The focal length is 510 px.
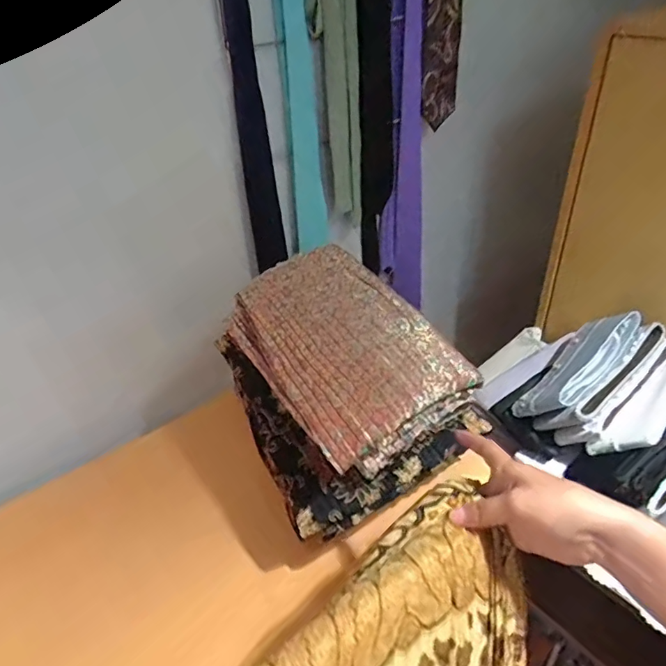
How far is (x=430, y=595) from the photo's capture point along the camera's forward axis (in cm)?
35.9

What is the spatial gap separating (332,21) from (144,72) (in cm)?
38.4

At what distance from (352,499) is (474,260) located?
0.888 meters

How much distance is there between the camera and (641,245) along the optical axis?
78.8 centimetres

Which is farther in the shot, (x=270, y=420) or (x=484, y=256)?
(x=484, y=256)

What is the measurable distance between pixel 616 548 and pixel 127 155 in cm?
95.7

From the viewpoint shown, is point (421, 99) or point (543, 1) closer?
point (543, 1)

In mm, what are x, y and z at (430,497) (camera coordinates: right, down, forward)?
(82, 137, 437)

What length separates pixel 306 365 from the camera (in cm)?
56.9

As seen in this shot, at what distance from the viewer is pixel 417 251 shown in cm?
100.8

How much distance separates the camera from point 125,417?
0.949 meters

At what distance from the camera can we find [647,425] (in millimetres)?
696

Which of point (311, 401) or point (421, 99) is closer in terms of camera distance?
point (311, 401)

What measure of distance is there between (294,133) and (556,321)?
2.410ft

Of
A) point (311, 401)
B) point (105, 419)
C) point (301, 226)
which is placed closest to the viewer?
point (311, 401)

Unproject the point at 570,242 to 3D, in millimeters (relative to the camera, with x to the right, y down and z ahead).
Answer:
(453, -175, 966)

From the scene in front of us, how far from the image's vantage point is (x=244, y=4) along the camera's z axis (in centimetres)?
61.3

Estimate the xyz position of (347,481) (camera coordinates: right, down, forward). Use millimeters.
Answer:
(16, 161, 567)

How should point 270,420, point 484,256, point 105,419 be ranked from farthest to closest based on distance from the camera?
point 484,256 > point 105,419 > point 270,420

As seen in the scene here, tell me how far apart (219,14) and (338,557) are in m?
0.684

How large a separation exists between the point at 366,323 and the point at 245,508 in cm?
30.3

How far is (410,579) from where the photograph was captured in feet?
1.158

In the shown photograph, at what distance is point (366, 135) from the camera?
2.737 feet
